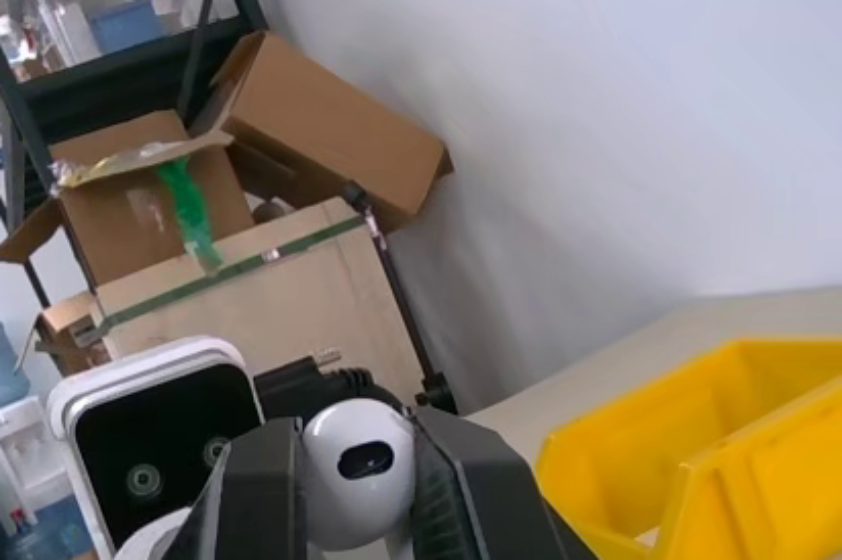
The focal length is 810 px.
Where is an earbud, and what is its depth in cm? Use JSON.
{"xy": [356, 442], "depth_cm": 9.3}
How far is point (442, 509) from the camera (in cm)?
7.7
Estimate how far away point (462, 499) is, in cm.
7.4
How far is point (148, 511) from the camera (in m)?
0.19
